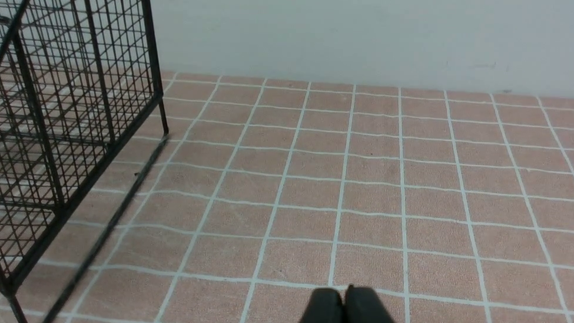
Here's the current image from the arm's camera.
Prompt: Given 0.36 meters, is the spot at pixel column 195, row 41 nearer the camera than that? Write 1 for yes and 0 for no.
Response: 0

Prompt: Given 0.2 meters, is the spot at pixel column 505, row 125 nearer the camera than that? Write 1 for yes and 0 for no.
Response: 0

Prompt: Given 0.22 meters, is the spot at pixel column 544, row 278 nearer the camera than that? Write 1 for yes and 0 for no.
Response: 0

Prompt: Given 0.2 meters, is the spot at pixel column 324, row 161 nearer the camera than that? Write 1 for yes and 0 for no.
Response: 0

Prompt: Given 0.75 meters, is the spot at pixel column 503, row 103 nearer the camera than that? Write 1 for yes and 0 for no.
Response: 1

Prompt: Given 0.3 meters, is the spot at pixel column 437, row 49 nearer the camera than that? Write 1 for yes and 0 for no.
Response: 0

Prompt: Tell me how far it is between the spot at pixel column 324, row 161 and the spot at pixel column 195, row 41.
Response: About 0.232 meters.

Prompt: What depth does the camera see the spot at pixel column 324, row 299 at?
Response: About 0.105 meters.

